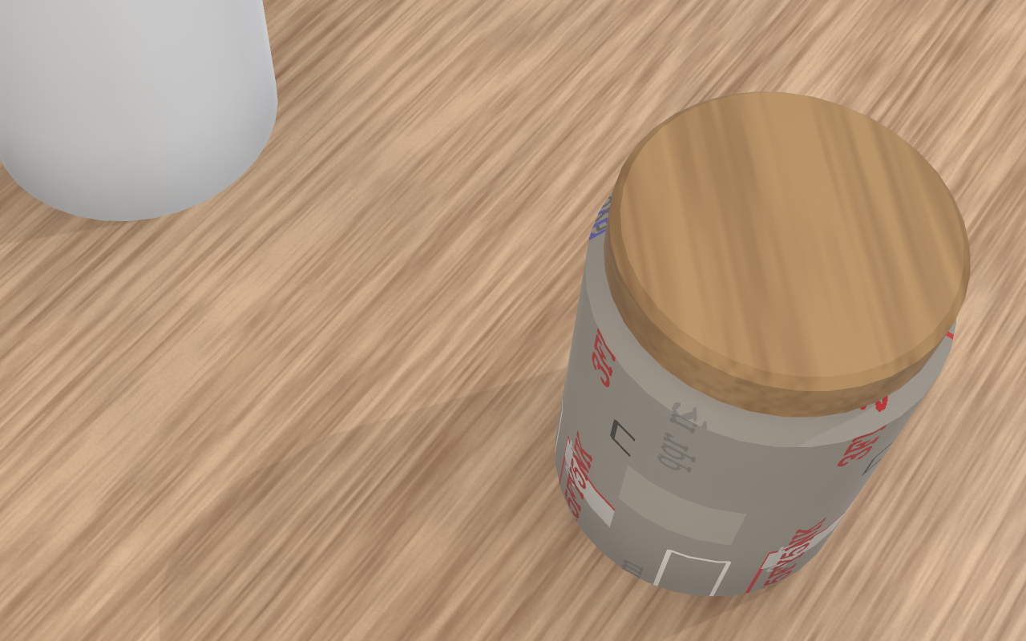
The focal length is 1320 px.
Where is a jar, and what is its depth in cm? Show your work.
Location: (752, 336)
Endpoints: (585, 261), (905, 424)
Apparent span = sqrt((905 - 585)^2 + (424 - 261)^2) = 359 px
True span: about 7.4 cm
Depth = focal length * true span / apparent span = 1320 * 7.4 / 359 = 27.2 cm
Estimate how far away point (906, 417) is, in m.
0.28
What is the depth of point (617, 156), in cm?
41.9
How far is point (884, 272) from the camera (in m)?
0.26
